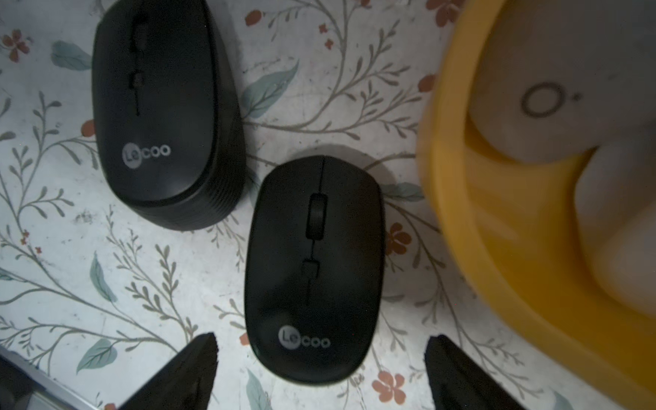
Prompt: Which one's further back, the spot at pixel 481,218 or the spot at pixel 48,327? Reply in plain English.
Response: The spot at pixel 48,327 sits farther back.

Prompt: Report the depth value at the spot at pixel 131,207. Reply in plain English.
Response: The depth is 0.101 metres.

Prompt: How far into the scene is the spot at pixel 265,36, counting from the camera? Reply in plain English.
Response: The depth is 0.115 metres.

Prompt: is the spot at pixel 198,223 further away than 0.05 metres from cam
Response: yes

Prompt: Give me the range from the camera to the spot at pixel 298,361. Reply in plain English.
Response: Maybe 0.101 metres.

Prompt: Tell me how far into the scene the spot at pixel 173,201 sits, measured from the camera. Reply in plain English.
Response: The camera is 0.097 metres from the spot at pixel 173,201.

